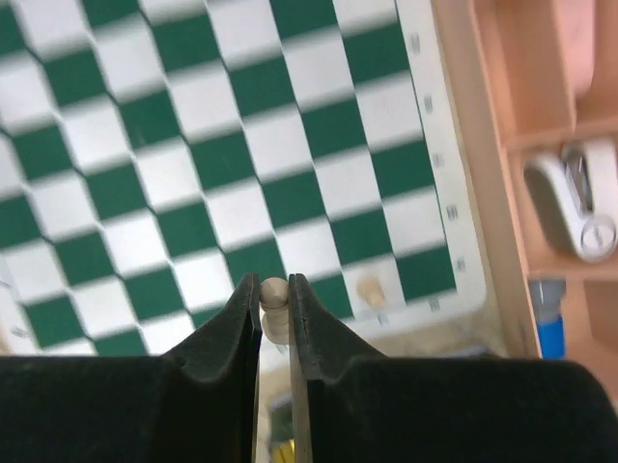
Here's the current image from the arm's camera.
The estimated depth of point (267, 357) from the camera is 296mm.
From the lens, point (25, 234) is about 265mm away.
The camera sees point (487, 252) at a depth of 297mm.
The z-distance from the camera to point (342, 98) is 267mm.
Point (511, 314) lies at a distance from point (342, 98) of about 182mm.
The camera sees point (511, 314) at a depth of 289mm.
